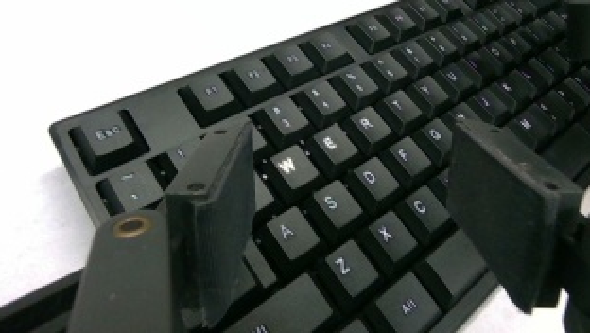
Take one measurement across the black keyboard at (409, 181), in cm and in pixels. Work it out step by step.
Physical span: about 13.8 cm
Edge pixels: (352, 17), (459, 324)
Span in pixels = sqrt((459 - 352)^2 + (324 - 17)^2) = 325 px
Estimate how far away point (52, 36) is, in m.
0.176
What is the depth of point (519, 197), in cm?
7.5
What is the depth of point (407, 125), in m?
0.168
